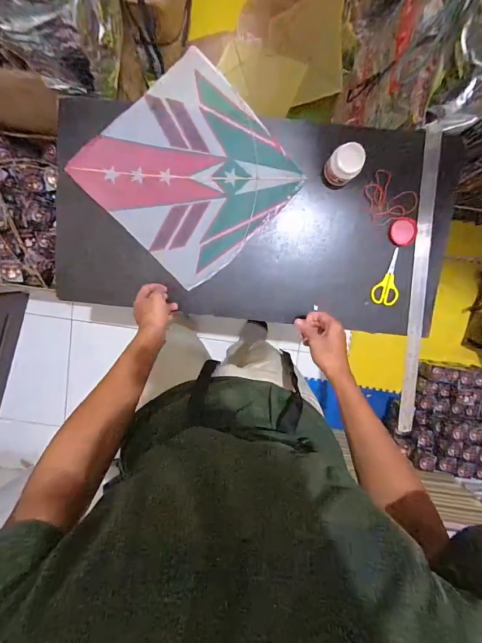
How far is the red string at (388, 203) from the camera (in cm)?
67.1
